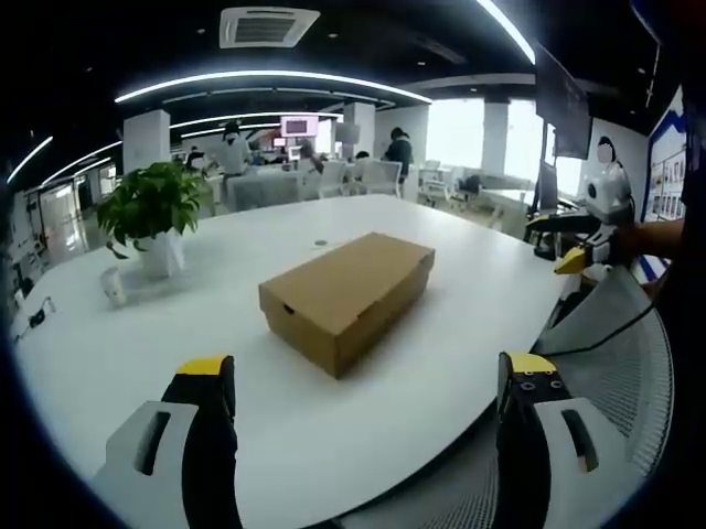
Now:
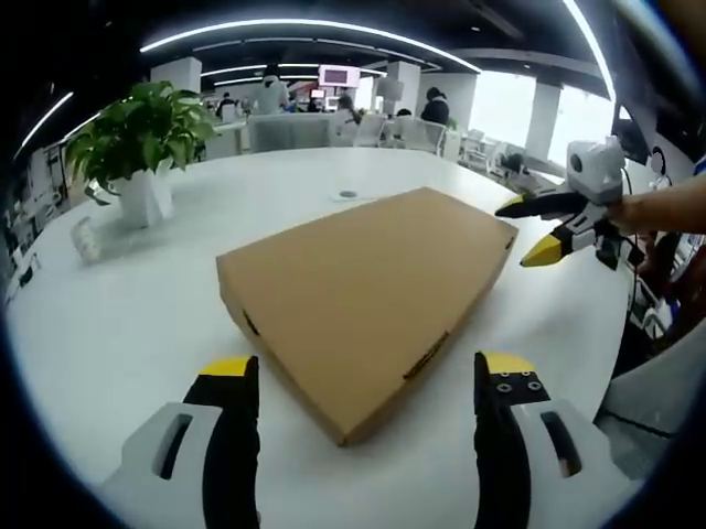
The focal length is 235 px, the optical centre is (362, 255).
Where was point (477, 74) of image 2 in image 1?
[428, 105]
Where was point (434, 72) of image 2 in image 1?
[387, 108]
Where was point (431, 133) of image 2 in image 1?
[389, 172]
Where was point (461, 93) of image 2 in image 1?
[415, 125]
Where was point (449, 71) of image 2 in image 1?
[402, 105]
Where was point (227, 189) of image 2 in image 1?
[225, 245]
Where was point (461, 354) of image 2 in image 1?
[403, 330]
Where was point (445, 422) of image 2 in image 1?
[396, 366]
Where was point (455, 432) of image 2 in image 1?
[403, 371]
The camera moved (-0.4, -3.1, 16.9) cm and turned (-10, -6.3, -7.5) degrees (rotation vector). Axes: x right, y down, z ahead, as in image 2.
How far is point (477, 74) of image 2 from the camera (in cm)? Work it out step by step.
Same point in image 1: (428, 105)
Lens distortion: too large to triangulate
Estimated depth: about 391.8 cm
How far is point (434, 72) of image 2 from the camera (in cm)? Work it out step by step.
Same point in image 1: (387, 108)
Lens distortion: too large to triangulate
Estimated depth: about 486.6 cm
